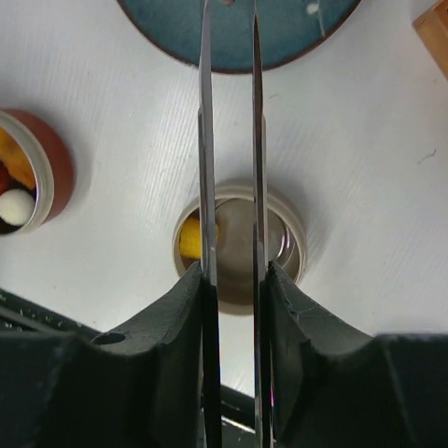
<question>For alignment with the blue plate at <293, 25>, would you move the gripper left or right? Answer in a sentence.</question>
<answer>To reach the blue plate at <293, 25>, the hand has to go right.</answer>
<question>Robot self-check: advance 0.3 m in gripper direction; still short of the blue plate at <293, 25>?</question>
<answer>no</answer>
